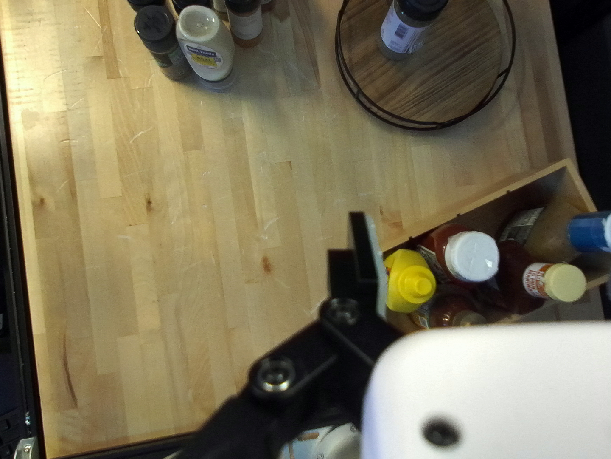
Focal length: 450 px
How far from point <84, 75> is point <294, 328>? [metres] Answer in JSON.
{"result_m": 0.436}
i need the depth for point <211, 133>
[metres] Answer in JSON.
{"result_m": 0.600}
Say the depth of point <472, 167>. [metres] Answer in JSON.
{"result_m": 0.621}
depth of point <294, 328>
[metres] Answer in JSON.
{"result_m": 0.596}
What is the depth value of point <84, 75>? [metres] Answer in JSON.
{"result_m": 0.593}
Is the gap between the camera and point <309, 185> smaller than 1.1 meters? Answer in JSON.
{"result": true}
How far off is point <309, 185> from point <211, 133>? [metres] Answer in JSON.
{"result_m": 0.148}
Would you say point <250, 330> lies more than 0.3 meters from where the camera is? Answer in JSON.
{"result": true}
